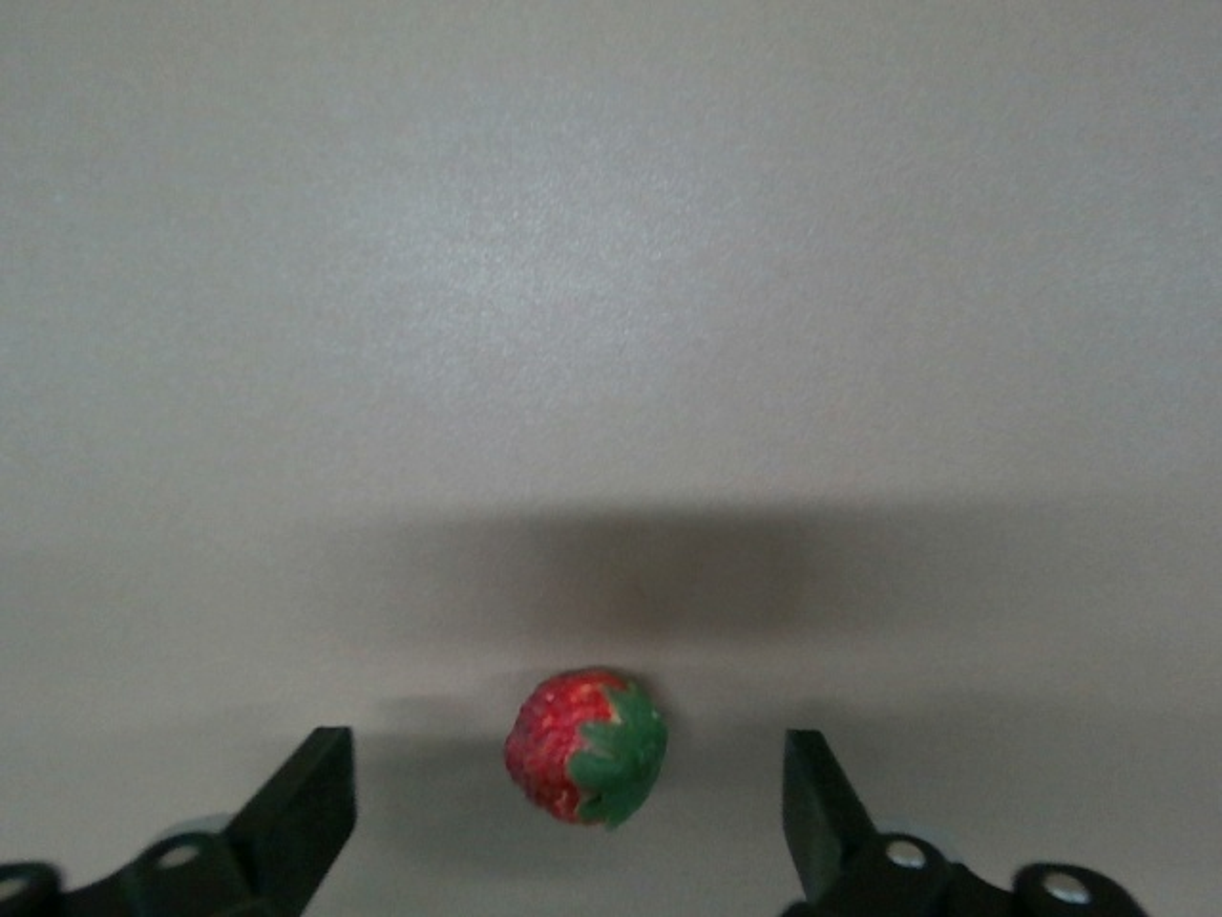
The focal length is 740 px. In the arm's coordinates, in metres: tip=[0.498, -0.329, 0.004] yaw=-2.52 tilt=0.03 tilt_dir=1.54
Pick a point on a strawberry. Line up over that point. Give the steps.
Strawberry: at (587, 740)
Where the gripper would land: (570, 746)
Error right in the picture ≈ 0.004 m
Error up in the picture ≈ 0.007 m
Picture right, in the arm's axes = (cos(yaw), sin(yaw)) = (cos(-2.52), sin(-2.52)) = (-0.813, -0.582)
Picture up, in the arm's axes = (-sin(yaw), cos(yaw)) = (0.582, -0.813)
Move = error right × picture right + error up × picture up = 0.004 × (-0.813, -0.582) + 0.007 × (0.582, -0.813) = (0.001, -0.008) m
New position = tip + move = (0.498, -0.329) + (0.001, -0.008) = (0.499, -0.337) m
Distance to move = √(0.001² + (-0.008)²) = 0.008 m
Lined up to begin with (within 0.02 m)? 0.008 < 0.02, so yes
